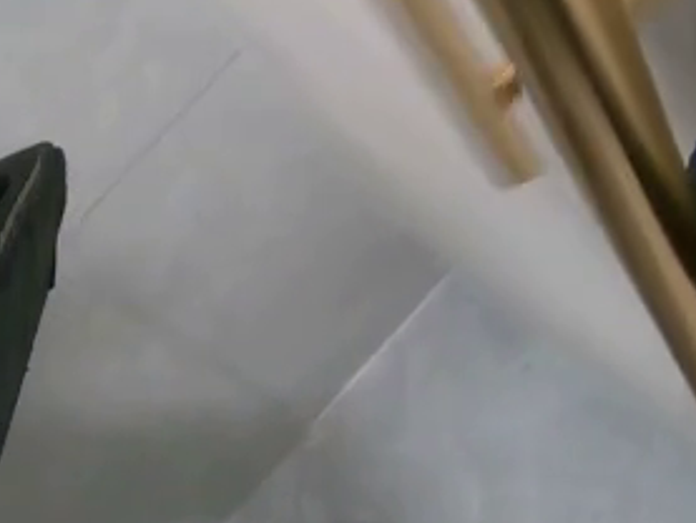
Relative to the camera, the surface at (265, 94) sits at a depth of 0.588 m.
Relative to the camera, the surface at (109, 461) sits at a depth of 0.719 m.
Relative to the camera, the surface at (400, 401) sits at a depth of 0.871 m.
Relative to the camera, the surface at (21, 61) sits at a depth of 0.488 m.
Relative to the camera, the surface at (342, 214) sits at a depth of 0.694 m.
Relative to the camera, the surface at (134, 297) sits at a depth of 0.631 m.
